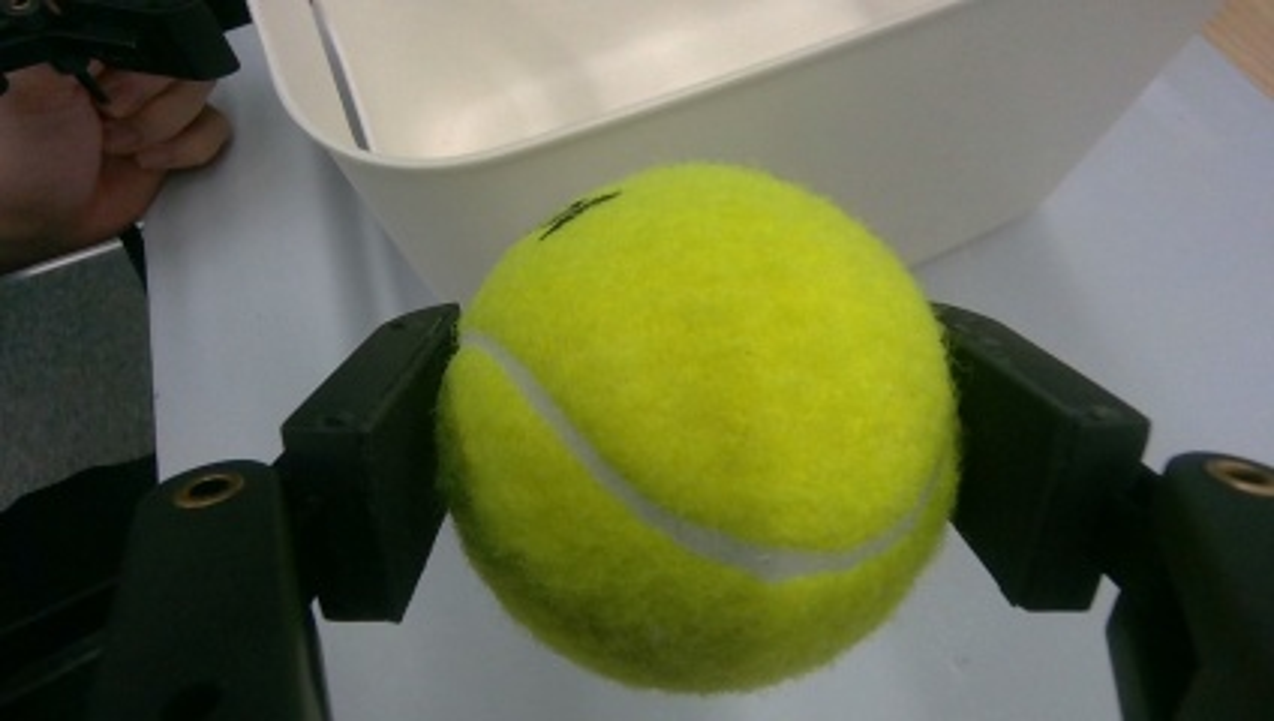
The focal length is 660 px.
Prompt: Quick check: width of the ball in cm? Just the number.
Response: 6.3

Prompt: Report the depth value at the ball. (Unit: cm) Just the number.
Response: 6.6

